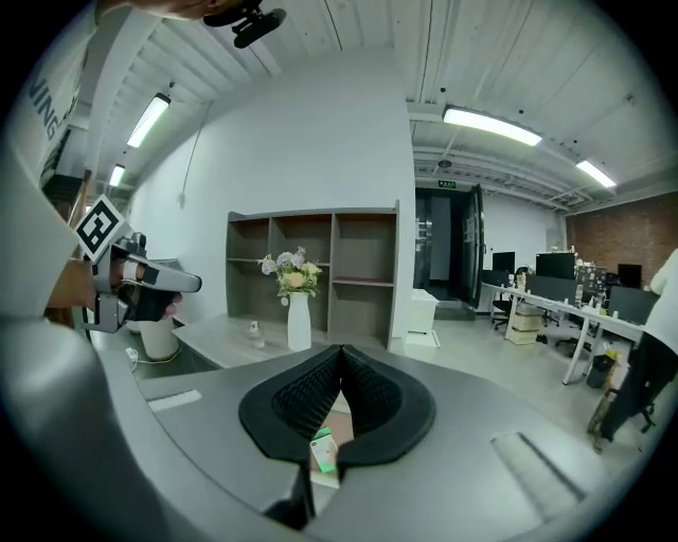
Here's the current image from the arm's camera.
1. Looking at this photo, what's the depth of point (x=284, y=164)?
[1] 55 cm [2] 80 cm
[2] 80 cm
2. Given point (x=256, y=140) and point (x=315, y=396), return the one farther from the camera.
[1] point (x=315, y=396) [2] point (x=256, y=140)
[2] point (x=256, y=140)
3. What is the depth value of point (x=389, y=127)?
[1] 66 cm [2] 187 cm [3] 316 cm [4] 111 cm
[1] 66 cm
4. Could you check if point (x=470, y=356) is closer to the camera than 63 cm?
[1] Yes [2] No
[2] No
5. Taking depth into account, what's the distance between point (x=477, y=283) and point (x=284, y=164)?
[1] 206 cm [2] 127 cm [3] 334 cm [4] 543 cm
[3] 334 cm
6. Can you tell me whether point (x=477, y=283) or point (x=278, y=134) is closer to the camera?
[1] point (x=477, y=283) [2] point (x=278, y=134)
[2] point (x=278, y=134)
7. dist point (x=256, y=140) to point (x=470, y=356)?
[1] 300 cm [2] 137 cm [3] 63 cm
[1] 300 cm
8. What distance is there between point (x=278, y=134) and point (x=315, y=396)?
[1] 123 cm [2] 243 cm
[1] 123 cm
